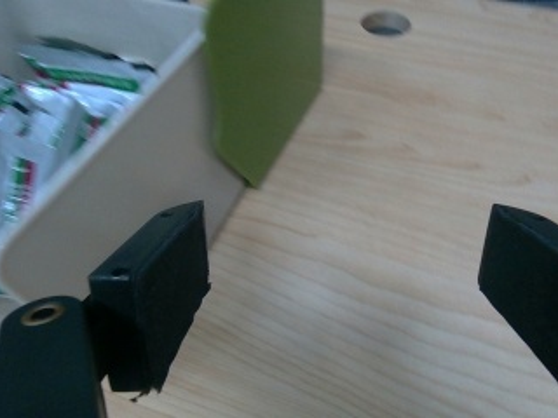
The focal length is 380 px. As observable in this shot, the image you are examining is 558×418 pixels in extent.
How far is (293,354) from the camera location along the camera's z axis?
192 mm

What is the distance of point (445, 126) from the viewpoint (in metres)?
0.281

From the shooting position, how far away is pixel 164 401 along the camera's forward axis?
18.5cm

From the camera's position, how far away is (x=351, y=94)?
1.014 ft

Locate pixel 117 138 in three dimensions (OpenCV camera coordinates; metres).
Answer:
(-0.055, -0.024, 0.133)

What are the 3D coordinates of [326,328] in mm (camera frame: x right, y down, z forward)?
(26, 63, 199)

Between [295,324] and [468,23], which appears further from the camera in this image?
[468,23]

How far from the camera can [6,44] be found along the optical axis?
0.701 ft

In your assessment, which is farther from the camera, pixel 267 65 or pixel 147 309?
pixel 267 65

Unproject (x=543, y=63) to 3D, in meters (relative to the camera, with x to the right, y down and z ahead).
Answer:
(0.235, -0.130, 0.318)

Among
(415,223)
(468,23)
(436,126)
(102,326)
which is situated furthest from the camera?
(468,23)

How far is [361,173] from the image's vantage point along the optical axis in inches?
10.20

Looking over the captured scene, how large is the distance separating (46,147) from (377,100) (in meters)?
0.231

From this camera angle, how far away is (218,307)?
21.1 centimetres

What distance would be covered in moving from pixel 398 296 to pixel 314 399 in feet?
0.229

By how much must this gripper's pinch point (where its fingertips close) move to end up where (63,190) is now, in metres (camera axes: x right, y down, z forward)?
(-0.082, -0.012, 0.008)

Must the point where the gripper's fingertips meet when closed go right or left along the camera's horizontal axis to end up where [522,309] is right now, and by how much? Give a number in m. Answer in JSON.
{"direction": "right", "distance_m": 0.038}

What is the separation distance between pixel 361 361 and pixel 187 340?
9.1 centimetres

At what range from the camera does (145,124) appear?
0.474 ft

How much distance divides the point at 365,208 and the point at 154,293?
0.615 feet

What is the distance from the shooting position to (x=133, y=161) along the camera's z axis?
14.6cm

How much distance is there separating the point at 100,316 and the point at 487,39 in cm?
40.2

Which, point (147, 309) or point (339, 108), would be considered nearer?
point (147, 309)

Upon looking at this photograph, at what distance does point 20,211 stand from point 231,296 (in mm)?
106

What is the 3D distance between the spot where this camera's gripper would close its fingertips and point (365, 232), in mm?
125

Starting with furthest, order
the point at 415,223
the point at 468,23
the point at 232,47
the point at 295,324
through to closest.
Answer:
the point at 468,23
the point at 415,223
the point at 295,324
the point at 232,47

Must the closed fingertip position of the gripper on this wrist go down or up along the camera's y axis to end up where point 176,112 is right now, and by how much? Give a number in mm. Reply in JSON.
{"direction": "up", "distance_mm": 47}
